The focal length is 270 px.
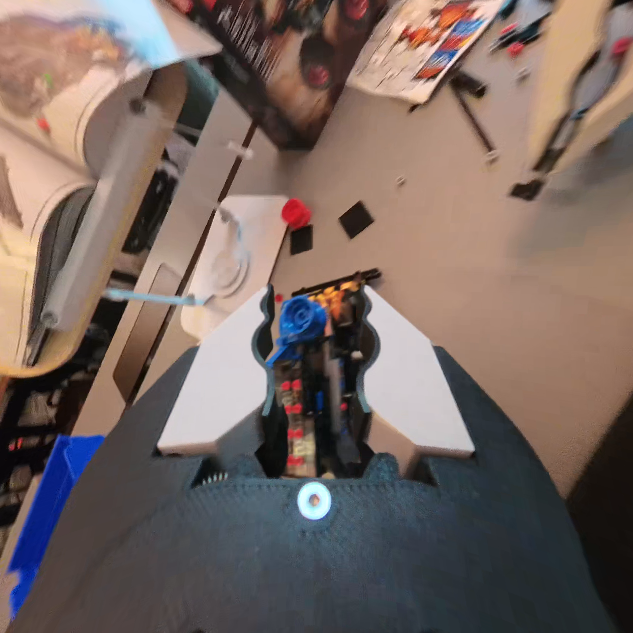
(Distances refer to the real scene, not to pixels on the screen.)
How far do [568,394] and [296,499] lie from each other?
21.0cm

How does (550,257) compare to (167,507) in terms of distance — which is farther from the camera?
(550,257)

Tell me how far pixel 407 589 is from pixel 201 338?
39.9cm

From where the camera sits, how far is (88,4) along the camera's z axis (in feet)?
0.629

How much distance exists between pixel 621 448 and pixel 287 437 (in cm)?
19.4

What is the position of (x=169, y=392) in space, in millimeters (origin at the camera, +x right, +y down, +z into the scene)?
(-42, 22, 75)

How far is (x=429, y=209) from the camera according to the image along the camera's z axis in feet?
0.811

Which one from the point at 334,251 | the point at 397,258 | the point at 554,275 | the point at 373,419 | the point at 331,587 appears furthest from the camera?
the point at 334,251

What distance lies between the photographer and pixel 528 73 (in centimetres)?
22.3

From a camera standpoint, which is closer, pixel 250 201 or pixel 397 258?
pixel 397 258

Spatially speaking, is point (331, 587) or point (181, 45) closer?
point (331, 587)

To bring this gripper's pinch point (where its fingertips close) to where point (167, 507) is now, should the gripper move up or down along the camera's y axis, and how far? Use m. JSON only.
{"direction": "down", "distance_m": 0.050}

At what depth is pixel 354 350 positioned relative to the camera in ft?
0.724

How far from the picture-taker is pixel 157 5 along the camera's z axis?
0.216m

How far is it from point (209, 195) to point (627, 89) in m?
0.490

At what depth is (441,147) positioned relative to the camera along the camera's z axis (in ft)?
0.828

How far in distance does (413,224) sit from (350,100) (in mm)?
200

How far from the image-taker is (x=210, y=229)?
1.423 ft

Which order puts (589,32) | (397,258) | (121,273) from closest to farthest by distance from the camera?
(589,32)
(397,258)
(121,273)

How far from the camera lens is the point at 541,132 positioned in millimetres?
140

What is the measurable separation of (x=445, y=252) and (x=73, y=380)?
2.631 meters

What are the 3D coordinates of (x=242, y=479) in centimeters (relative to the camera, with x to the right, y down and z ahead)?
(-1.5, 3.2, 5.3)

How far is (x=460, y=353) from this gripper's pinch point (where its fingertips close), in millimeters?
137

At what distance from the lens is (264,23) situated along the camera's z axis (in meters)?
0.248

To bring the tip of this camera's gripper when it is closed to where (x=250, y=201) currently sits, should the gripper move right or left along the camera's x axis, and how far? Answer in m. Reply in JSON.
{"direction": "left", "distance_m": 0.098}

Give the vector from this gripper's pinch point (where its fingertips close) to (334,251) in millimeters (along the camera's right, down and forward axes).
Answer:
(20, -57, 146)

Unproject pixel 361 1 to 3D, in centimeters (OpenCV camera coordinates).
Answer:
(5.2, -35.9, 30.3)
